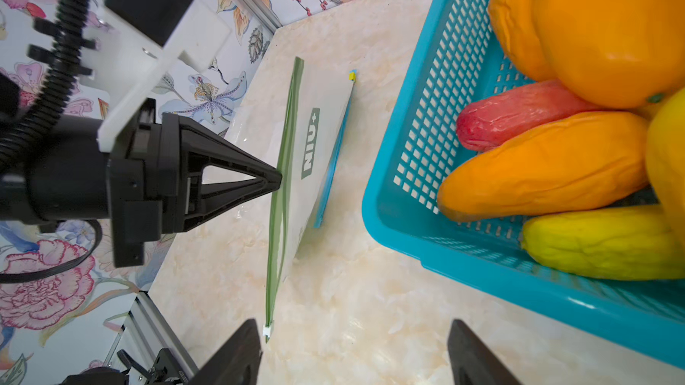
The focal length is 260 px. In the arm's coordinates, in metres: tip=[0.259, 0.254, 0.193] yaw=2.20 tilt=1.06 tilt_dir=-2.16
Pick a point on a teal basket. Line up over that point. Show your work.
Teal basket: at (629, 321)
Spot straight below the gripper: (463, 340)
Error right in the image ≈ 0.093 m
Error up in the image ≈ 0.008 m
Image right, in the arm's axes = (cos(yaw), sin(yaw)) = (cos(2.20), sin(2.20)) = (-0.589, 0.808)
Image up, in the arm's axes = (-sin(yaw), cos(yaw)) = (-0.808, -0.589)
Move = error right · image right + error up · image up = 0.093 · (-0.589, 0.808) + 0.008 · (-0.808, -0.589) = (-0.061, 0.070) m
Goal = tip + move = (0.259, 0.254) + (-0.061, 0.070) = (0.198, 0.324) m
Distance to move = √((-0.061)² + 0.070²) = 0.093 m
Already lined up (within 0.02 m)? 0.093 ≥ 0.02, so no
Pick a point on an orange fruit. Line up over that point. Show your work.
Orange fruit: at (624, 27)
Spot straight below the gripper: (463, 340)
Error right in the image ≈ 0.141 m
Error up in the image ≈ 0.152 m
Image right, in the arm's axes = (cos(yaw), sin(yaw)) = (cos(2.20), sin(2.20)) = (-0.589, 0.808)
Image up, in the arm's axes = (-sin(yaw), cos(yaw)) = (-0.808, -0.589)
Move = error right · image right + error up · image up = 0.141 · (-0.589, 0.808) + 0.152 · (-0.808, -0.589) = (-0.206, 0.024) m
Goal = tip + move = (0.259, 0.254) + (-0.206, 0.024) = (0.053, 0.278) m
Distance to move = √((-0.206)² + 0.024²) = 0.207 m
Already lined up (within 0.02 m)? 0.207 ≥ 0.02, so no
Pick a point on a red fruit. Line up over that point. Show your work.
Red fruit: at (494, 119)
Spot straight below the gripper: (463, 340)
Error right in the image ≈ 0.068 m
Error up in the image ≈ 0.165 m
Image right, in the arm's axes = (cos(yaw), sin(yaw)) = (cos(2.20), sin(2.20)) = (-0.589, 0.808)
Image up, in the arm's axes = (-sin(yaw), cos(yaw)) = (-0.808, -0.589)
Move = error right · image right + error up · image up = 0.068 · (-0.589, 0.808) + 0.165 · (-0.808, -0.589) = (-0.173, -0.042) m
Goal = tip + move = (0.259, 0.254) + (-0.173, -0.042) = (0.086, 0.212) m
Distance to move = √((-0.173)² + (-0.042)²) = 0.178 m
Already lined up (within 0.02 m)? 0.178 ≥ 0.02, so no
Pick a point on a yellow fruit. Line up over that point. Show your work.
Yellow fruit: at (611, 243)
Spot straight below the gripper: (463, 340)
Error right in the image ≈ 0.111 m
Error up in the image ≈ 0.053 m
Image right, in the arm's axes = (cos(yaw), sin(yaw)) = (cos(2.20), sin(2.20)) = (-0.589, 0.808)
Image up, in the arm's axes = (-sin(yaw), cos(yaw)) = (-0.808, -0.589)
Move = error right · image right + error up · image up = 0.111 · (-0.589, 0.808) + 0.053 · (-0.808, -0.589) = (-0.108, 0.058) m
Goal = tip + move = (0.259, 0.254) + (-0.108, 0.058) = (0.151, 0.312) m
Distance to move = √((-0.108)² + 0.058²) = 0.123 m
Already lined up (within 0.02 m)? 0.123 ≥ 0.02, so no
